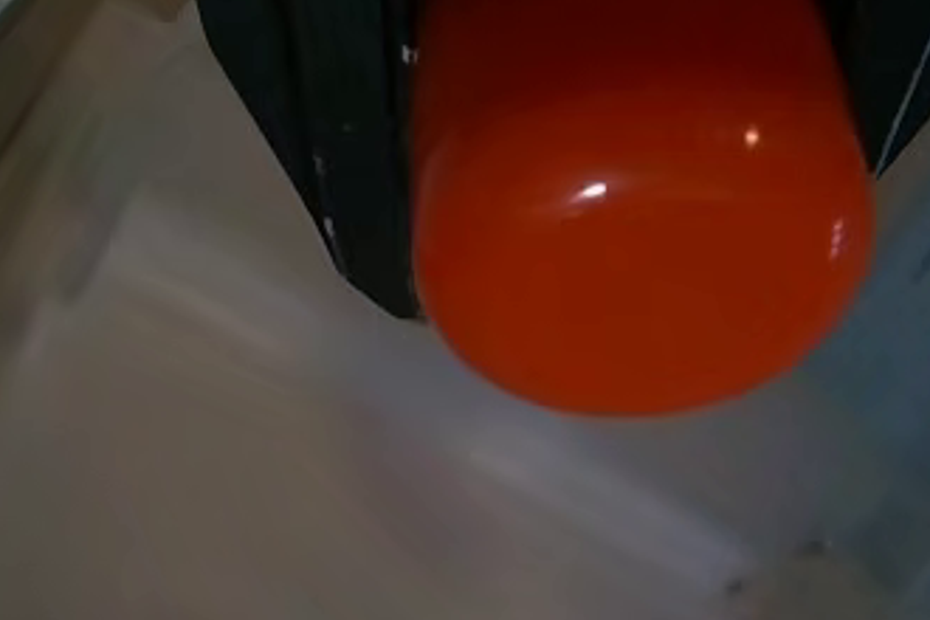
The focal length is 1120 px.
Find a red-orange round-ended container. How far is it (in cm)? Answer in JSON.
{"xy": [643, 193], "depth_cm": 6.0}
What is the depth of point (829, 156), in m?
0.062
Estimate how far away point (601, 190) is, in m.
0.060
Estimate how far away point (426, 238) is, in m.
0.067
